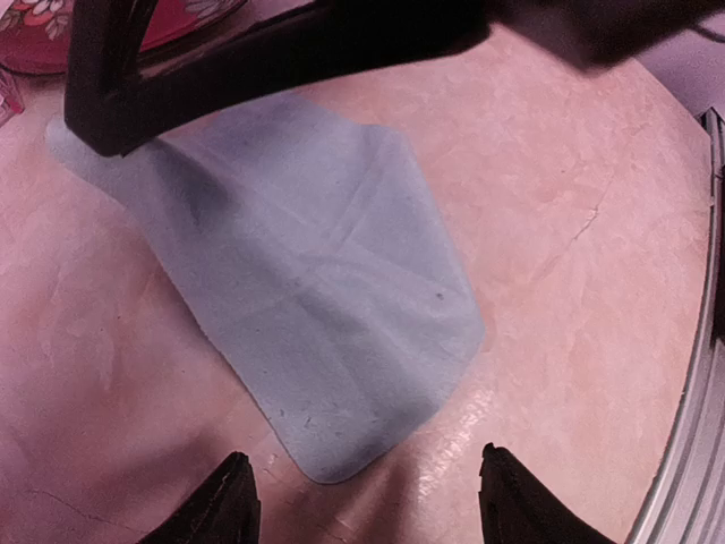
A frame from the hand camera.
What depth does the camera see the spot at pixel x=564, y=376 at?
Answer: 5.6 inches.
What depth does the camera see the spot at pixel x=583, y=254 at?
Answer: 6.6 inches.
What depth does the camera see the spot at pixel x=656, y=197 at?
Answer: 8.0 inches.
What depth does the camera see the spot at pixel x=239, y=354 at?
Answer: 4.8 inches.
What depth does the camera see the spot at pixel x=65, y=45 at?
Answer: 5.6 inches.
